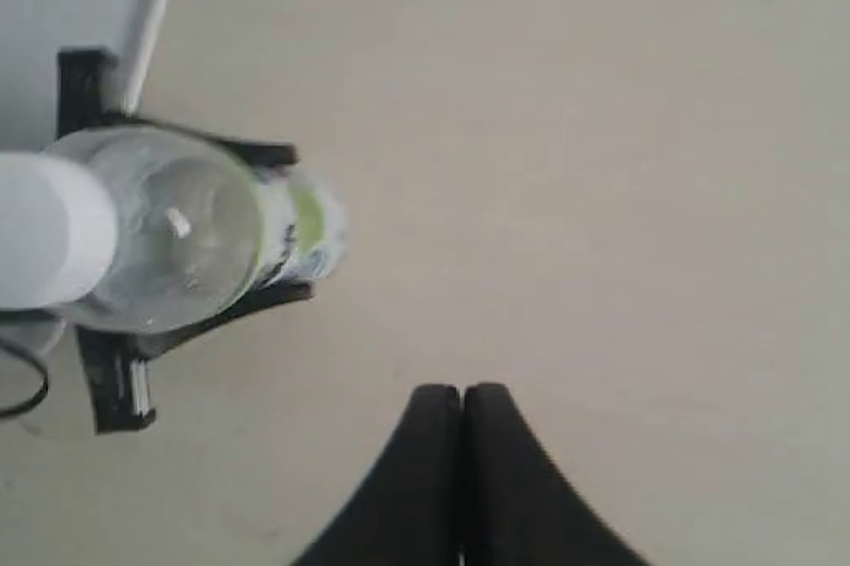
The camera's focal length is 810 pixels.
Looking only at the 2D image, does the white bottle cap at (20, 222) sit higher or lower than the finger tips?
In the 2D image, the white bottle cap at (20, 222) appears higher than the finger tips.
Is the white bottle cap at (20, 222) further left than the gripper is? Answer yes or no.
Yes
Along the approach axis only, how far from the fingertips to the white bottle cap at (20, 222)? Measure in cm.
The forward offset of the white bottle cap at (20, 222) from the gripper's fingertips along the gripper's pointing direction is 8.7 cm.
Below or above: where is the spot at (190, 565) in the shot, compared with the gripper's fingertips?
The spot at (190, 565) appears below the gripper's fingertips in the shot.
